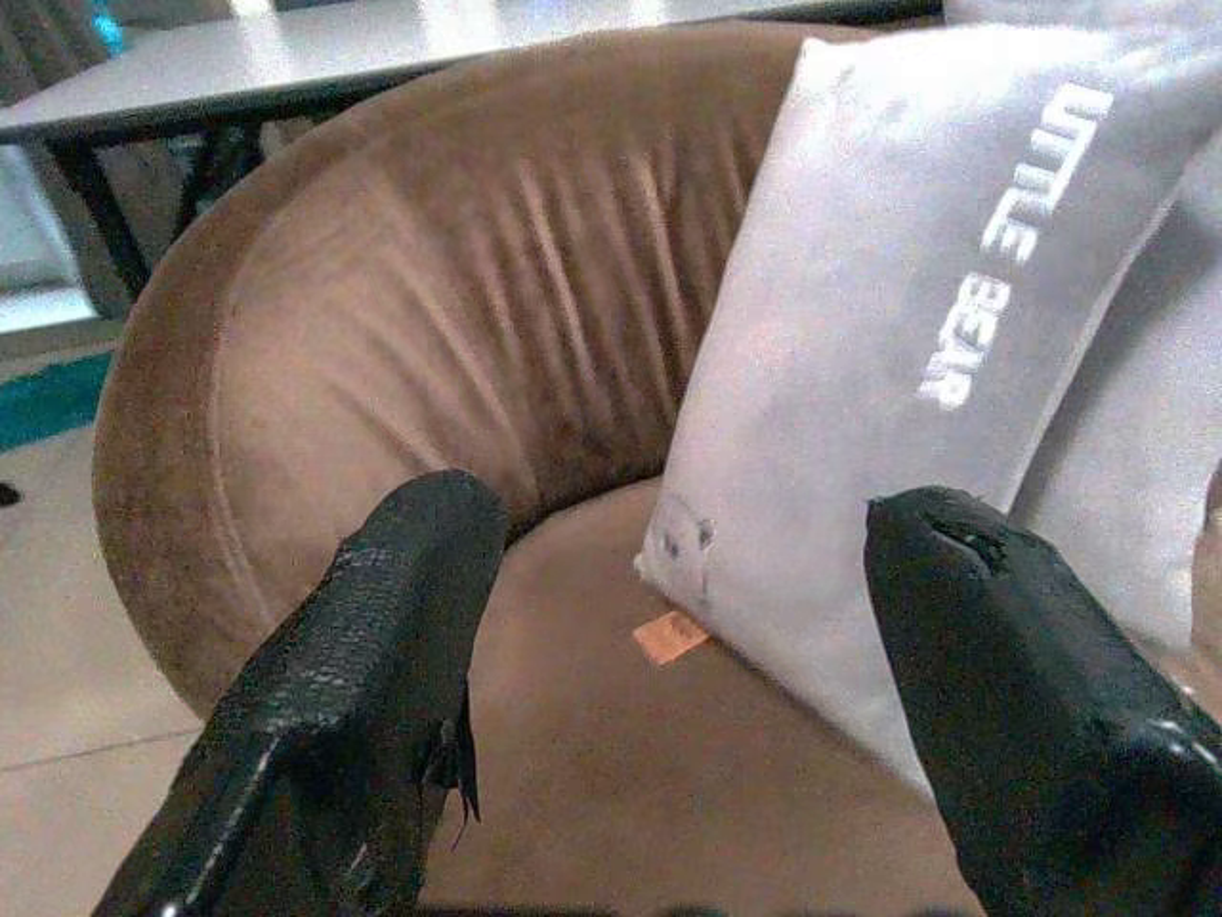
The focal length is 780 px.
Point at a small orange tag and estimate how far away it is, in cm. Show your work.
Pixel: (669, 637)
Endpoints: (658, 615), (682, 657)
Apparent size = √((682 − 658)² + (657 − 615)²) = 48 px
Physical size ≈ 3.8 cm
Distance = focal length × physical size / apparent size = 780 × 3.8 / 48 = 61.8 cm
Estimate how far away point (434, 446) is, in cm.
61.6
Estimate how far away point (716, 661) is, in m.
0.555
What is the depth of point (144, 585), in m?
0.452
